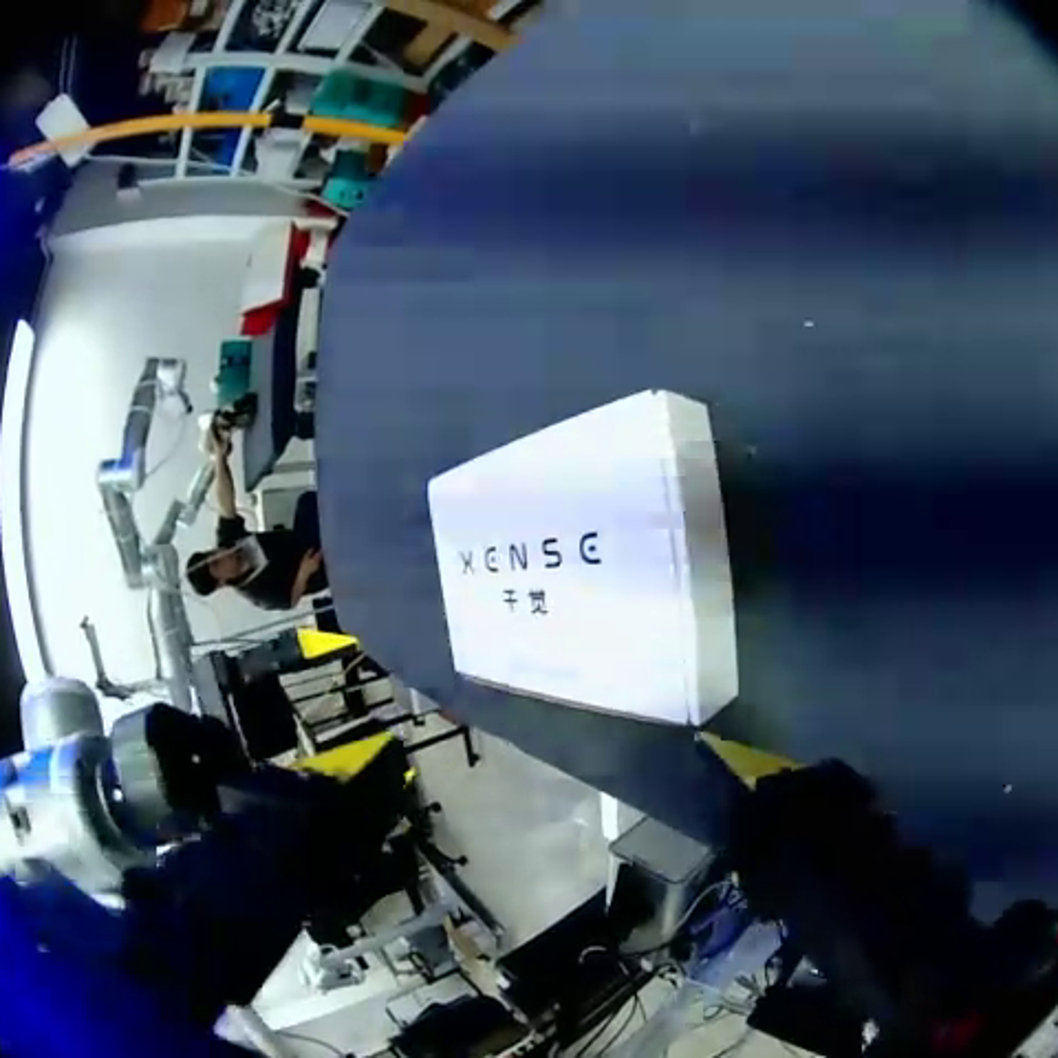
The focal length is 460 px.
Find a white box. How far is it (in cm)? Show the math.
Position in the image: (580, 534)
Edge pixels: (563, 421), (606, 711)
Apparent span = sqrt((606 - 563)^2 + (711 - 421)^2) = 293 px
Physical span: about 14.9 cm
Distance from the camera = focal length * physical span / apparent span = 460 * 14.9 / 293 = 23.4 cm
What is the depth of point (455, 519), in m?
0.31
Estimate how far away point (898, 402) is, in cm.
13.3
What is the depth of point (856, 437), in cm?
15.1
